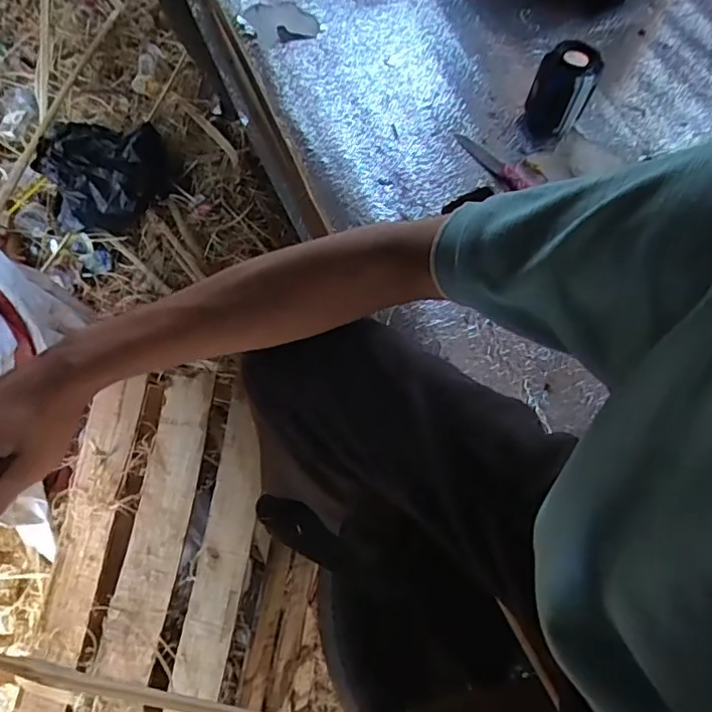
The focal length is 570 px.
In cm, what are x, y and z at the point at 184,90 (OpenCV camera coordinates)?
(-47.0, -72.9, 155.3)

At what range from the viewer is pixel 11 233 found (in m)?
1.42

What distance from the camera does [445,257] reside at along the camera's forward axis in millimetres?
340

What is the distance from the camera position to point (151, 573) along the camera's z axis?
2.777ft

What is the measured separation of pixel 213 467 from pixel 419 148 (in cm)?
76.4

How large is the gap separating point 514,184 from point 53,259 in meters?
1.18

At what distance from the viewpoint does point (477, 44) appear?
2.919 ft

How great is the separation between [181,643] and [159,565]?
114 millimetres

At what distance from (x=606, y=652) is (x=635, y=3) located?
0.98 meters

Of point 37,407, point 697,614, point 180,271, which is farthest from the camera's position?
point 180,271

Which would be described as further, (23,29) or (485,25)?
(23,29)

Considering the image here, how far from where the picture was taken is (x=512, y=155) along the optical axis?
810mm

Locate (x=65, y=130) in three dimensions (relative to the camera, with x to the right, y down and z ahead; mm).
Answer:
(-709, -552, 1385)

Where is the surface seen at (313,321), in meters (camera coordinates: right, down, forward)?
(-0.031, -0.025, 0.412)

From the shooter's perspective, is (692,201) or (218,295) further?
(218,295)

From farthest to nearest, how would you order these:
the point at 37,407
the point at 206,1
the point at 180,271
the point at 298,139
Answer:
the point at 180,271 > the point at 206,1 > the point at 298,139 > the point at 37,407

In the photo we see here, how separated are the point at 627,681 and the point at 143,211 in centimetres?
136.2

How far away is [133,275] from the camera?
1411 mm

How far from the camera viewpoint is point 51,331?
100.6cm

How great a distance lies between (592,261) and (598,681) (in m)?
0.31

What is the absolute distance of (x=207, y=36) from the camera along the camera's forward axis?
94.3 cm

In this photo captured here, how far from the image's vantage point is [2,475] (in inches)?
14.42

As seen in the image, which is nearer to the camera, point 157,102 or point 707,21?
point 707,21
